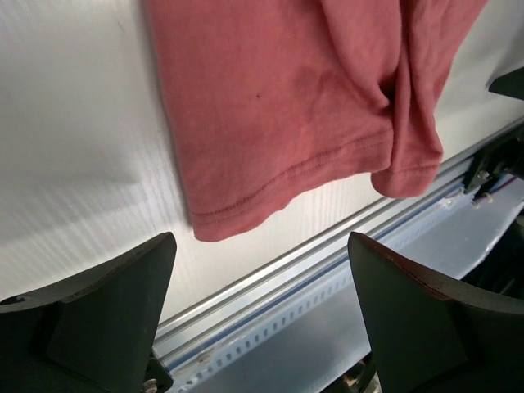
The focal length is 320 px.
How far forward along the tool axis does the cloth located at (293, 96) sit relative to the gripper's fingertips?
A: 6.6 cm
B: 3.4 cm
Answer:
A
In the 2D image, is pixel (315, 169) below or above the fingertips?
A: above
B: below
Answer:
A
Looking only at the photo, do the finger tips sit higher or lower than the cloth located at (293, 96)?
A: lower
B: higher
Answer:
A
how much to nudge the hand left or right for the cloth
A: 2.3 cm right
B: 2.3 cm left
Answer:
A
